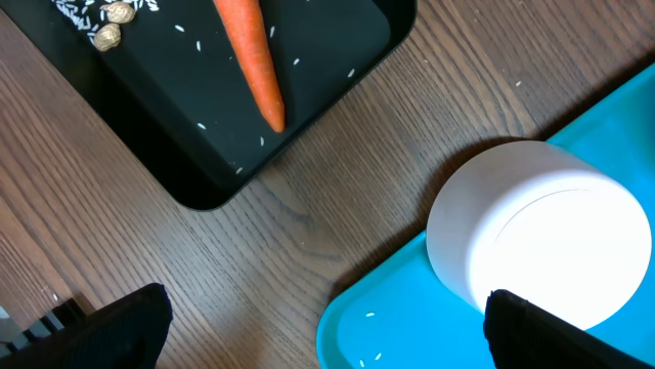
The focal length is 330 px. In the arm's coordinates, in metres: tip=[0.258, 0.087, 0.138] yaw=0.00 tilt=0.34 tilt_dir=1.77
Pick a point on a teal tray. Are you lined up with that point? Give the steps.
Teal tray: at (399, 322)
Where the gripper would land: (341, 208)
Gap right in the picture ≈ 0.044 m
Gap up in the picture ≈ -0.085 m
Picture right, in the arm's axes = (cos(yaw), sin(yaw)) = (cos(0.00), sin(0.00)) = (1.000, 0.000)
Picture up, in the arm's axes = (-sin(yaw), cos(yaw)) = (0.000, 1.000)
Move = gap right × picture right + gap up × picture up = 0.044 × (1.000, 0.000) + (-0.085) × (0.000, 1.000) = (0.044, -0.085) m
New position = tip + move = (0.258, 0.087) + (0.044, -0.085) = (0.302, 0.002) m
Length of the move = √(0.044² + (-0.085)²) = 0.096 m
Lined up (within 0.02 m)? 0.096 ≥ 0.02, so no
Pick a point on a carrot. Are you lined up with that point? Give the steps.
Carrot: at (253, 55)
Where the gripper would land: (341, 208)
Gap right in the picture ≈ -0.055 m
Gap up in the picture ≈ 0.100 m
Picture right, in the arm's axes = (cos(yaw), sin(yaw)) = (cos(0.00), sin(0.00)) = (1.000, 0.000)
Picture up, in the arm's axes = (-sin(yaw), cos(yaw)) = (0.000, 1.000)
Move = gap right × picture right + gap up × picture up = -0.055 × (1.000, 0.000) + 0.100 × (0.000, 1.000) = (-0.055, 0.100) m
New position = tip + move = (0.258, 0.087) + (-0.055, 0.100) = (0.203, 0.187) m
Length of the move = √((-0.055)² + 0.100²) = 0.114 m
Lined up (within 0.02 m)? 0.114 ≥ 0.02, so no
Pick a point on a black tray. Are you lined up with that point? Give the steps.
Black tray: at (176, 86)
Where the gripper would land: (341, 208)
Gap right in the picture ≈ -0.118 m
Gap up in the picture ≈ 0.085 m
Picture right, in the arm's axes = (cos(yaw), sin(yaw)) = (cos(0.00), sin(0.00)) = (1.000, 0.000)
Picture up, in the arm's axes = (-sin(yaw), cos(yaw)) = (0.000, 1.000)
Move = gap right × picture right + gap up × picture up = -0.118 × (1.000, 0.000) + 0.085 × (0.000, 1.000) = (-0.118, 0.085) m
New position = tip + move = (0.258, 0.087) + (-0.118, 0.085) = (0.140, 0.172) m
Length of the move = √((-0.118)² + 0.085²) = 0.145 m
Lined up (within 0.02 m)? 0.145 ≥ 0.02, so no
